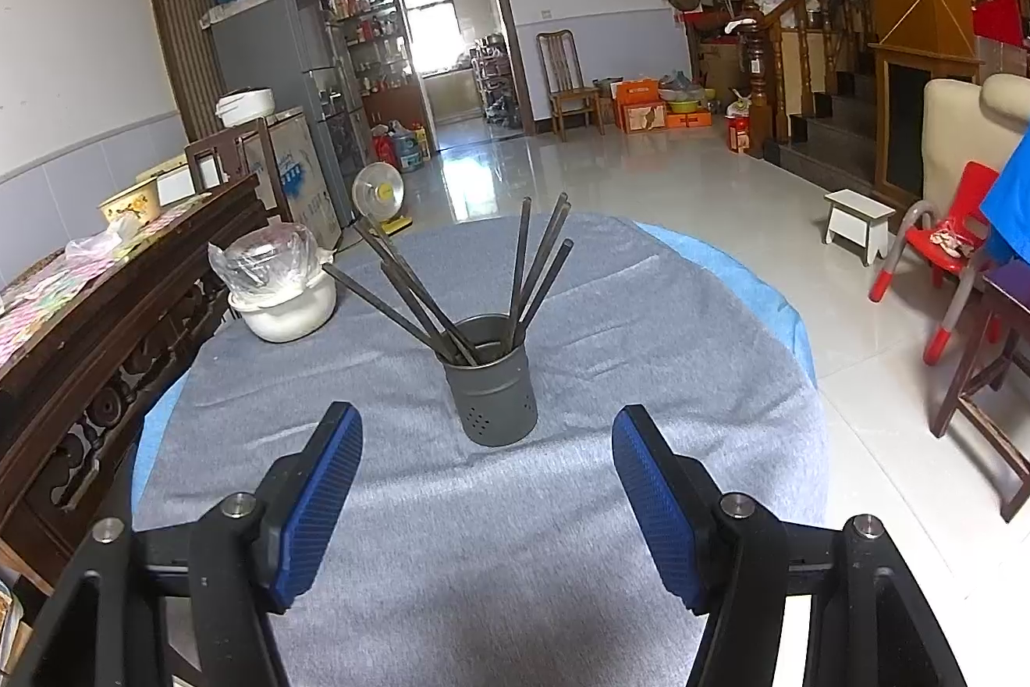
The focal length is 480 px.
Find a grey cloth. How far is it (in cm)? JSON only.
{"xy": [484, 585], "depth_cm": 29.8}
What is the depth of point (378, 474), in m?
0.421
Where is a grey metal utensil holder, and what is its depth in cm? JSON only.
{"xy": [494, 395], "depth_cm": 39.7}
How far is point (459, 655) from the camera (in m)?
0.247
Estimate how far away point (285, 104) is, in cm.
269.8
